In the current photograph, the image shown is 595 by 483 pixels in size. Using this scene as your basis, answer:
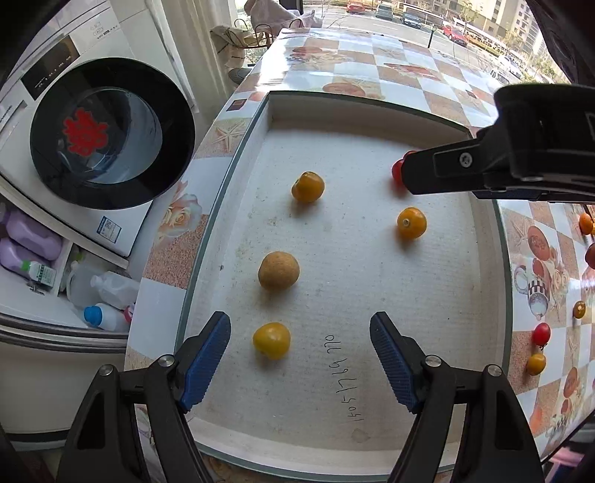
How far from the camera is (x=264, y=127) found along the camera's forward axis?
0.192 m

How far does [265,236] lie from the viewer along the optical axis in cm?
16.4

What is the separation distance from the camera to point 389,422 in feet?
0.373

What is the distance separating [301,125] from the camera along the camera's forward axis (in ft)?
0.669

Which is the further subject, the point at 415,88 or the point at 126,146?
the point at 126,146

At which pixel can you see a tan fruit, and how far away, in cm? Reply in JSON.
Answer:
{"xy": [279, 269], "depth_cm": 13.1}

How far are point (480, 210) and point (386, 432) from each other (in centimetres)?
19.2

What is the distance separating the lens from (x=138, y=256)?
77.1 centimetres

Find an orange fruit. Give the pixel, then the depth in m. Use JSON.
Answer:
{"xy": [307, 187], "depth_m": 0.154}

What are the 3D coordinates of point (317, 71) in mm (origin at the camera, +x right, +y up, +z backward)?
(25, 264, -253)

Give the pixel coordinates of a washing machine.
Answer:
(93, 122)

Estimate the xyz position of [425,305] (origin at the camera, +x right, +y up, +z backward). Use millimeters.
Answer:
(88, -36, -140)

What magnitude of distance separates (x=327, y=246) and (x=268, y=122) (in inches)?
5.48

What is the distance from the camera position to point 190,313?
0.397 ft

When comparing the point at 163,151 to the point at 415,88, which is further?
the point at 163,151

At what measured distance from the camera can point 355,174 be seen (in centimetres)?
17.9

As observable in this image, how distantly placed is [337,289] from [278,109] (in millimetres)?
182

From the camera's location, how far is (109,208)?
0.544 meters

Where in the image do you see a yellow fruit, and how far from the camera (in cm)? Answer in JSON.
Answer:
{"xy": [272, 340], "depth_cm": 12.1}

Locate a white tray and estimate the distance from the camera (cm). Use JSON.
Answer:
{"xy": [372, 122], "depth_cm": 19.2}

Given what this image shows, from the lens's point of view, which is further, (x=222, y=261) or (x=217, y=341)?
(x=222, y=261)
